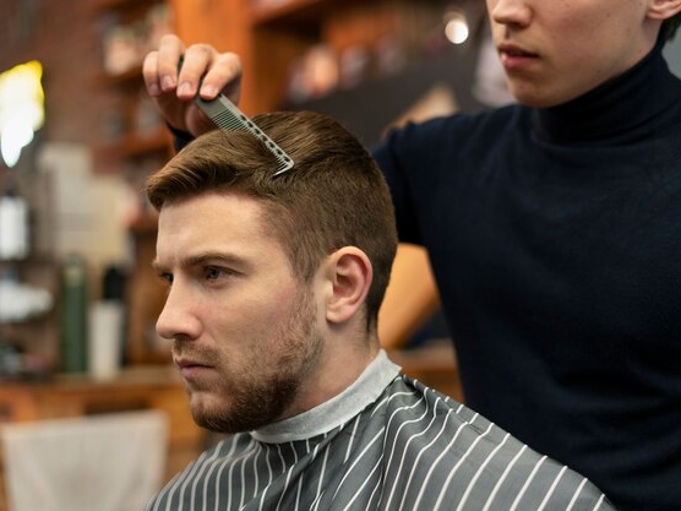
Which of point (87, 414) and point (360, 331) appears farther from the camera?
point (87, 414)

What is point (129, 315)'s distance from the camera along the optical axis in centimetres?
424

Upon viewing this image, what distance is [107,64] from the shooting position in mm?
6468

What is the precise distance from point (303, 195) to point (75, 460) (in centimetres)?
183

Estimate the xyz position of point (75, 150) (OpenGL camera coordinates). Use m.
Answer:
(-1.14, 0.45, -3.92)

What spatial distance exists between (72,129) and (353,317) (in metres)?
6.70

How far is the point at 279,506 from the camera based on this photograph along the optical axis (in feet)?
4.37

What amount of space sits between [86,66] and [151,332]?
3218 mm

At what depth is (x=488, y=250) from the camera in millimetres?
1528

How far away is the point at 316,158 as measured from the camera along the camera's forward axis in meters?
1.32

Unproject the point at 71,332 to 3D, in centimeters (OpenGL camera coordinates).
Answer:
(-102, -29, -345)

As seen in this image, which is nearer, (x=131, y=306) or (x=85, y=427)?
(x=85, y=427)

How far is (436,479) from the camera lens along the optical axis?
118 cm

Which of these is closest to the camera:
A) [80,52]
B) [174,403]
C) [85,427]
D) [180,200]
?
[180,200]

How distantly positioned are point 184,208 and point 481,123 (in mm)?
641

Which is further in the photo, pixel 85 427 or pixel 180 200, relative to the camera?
pixel 85 427

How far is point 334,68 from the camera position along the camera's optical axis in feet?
14.3

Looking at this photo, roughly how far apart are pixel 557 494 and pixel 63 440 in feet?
6.54

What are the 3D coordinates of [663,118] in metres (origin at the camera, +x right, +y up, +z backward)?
(0.48, 0.20, -1.37)

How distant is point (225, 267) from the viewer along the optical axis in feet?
4.02

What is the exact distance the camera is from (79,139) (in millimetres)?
7442

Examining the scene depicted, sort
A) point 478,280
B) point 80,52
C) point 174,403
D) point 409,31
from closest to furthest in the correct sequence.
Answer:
1. point 478,280
2. point 174,403
3. point 409,31
4. point 80,52

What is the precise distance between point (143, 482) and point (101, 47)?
476 centimetres
